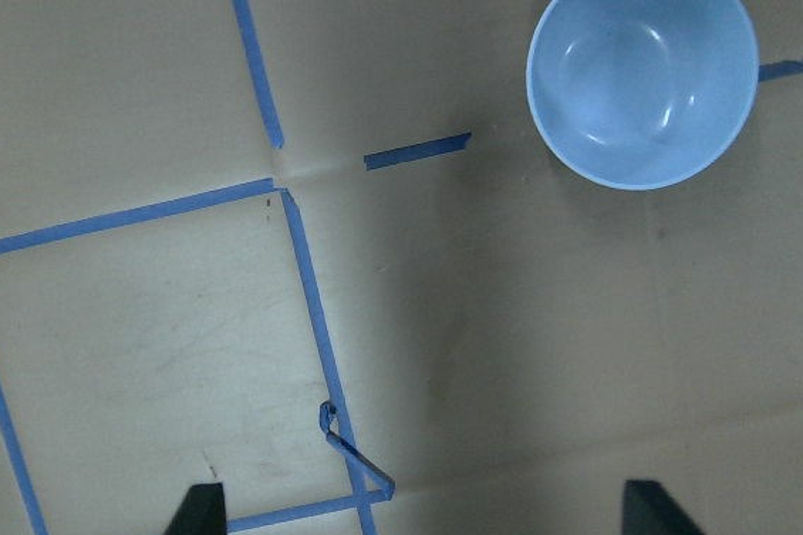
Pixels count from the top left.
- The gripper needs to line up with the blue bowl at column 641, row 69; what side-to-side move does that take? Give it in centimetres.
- Right by 15.9 centimeters
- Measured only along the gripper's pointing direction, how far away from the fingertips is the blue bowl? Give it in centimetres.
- Approximately 28.2 centimeters
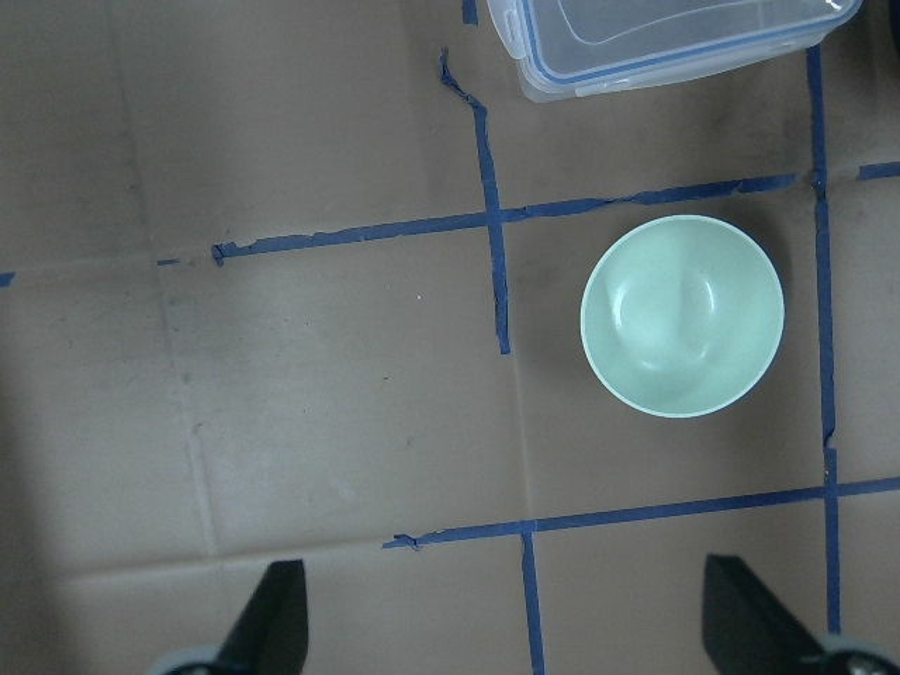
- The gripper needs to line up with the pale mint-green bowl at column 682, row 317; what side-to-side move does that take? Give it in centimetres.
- Right by 15.7 centimeters
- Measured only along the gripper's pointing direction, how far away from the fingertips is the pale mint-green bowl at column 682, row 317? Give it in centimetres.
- Approximately 32.7 centimeters
